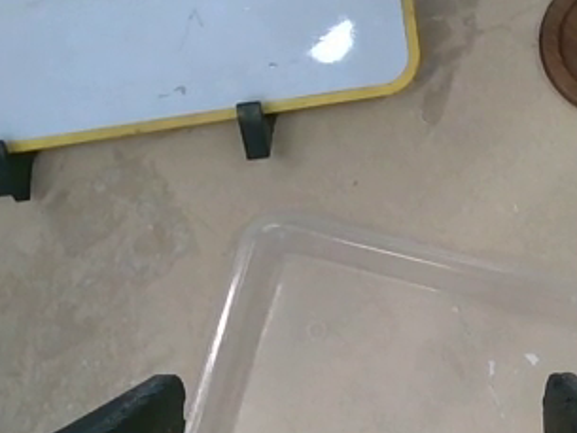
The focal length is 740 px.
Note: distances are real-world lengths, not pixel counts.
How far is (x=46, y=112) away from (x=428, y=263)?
0.227 m

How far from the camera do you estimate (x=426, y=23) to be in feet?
1.402

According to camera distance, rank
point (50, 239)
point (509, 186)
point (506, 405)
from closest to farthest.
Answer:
point (506, 405) → point (509, 186) → point (50, 239)

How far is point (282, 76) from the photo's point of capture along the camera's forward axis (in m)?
0.406

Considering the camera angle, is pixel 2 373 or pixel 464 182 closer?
pixel 464 182

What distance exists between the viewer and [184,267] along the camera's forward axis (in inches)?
17.01

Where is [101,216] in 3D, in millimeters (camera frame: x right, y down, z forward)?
(-108, 1, 453)

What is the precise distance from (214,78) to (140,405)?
0.305 meters

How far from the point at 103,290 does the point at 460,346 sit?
20.7cm

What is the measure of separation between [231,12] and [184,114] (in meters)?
0.062

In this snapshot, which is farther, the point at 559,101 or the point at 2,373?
the point at 2,373

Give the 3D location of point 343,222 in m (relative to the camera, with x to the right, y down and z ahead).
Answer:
(0.031, 0.003, 0.413)

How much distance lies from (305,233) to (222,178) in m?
0.060

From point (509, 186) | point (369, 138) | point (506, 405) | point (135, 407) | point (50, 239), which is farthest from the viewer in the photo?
point (50, 239)

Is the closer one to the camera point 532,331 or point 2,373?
point 532,331

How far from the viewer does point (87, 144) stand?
466mm

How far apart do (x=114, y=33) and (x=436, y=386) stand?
253mm

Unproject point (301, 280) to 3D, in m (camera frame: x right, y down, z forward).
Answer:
(0.008, 0.036, 0.412)

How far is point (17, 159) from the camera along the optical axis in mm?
448

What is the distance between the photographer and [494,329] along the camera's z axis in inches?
14.88

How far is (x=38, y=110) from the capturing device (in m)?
0.435

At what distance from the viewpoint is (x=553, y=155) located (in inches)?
15.38

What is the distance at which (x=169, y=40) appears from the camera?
41.0 cm
